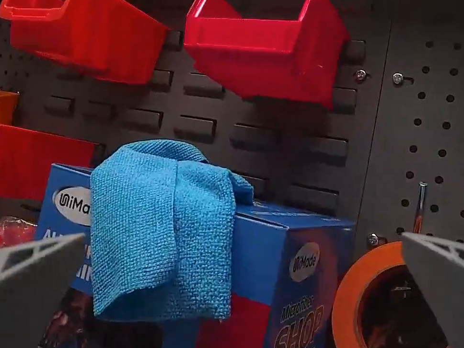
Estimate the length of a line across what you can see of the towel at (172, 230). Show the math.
Real size ≈ 7.8 cm
Edge pixels: (91, 230), (232, 230)
Size in the image = 232 - 91 = 141 px
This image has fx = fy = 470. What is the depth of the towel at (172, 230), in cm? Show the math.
Depth = focal length * real size / size in the image = 470 * 7.8 / 141 = 26.0 cm
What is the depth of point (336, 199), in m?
0.434
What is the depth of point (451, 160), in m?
0.400
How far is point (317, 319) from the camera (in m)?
0.327
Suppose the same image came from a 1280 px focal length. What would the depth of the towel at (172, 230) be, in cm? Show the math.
Depth = focal length * real size / size in the image = 1280 * 7.8 / 141 = 70.8 cm
